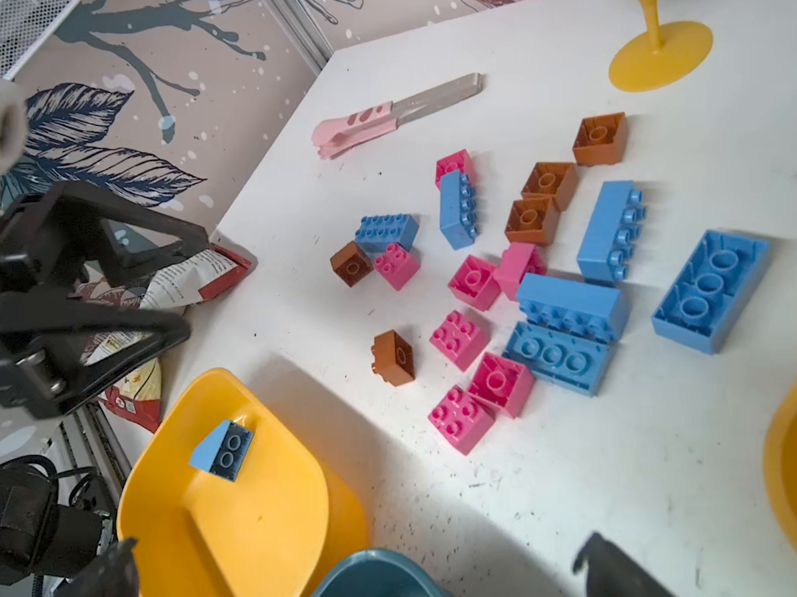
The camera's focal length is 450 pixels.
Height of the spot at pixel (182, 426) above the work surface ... 0.05 m
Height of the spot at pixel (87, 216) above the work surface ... 0.24 m
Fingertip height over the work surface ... 0.21 m
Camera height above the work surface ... 0.30 m
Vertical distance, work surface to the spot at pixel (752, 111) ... 0.00 m
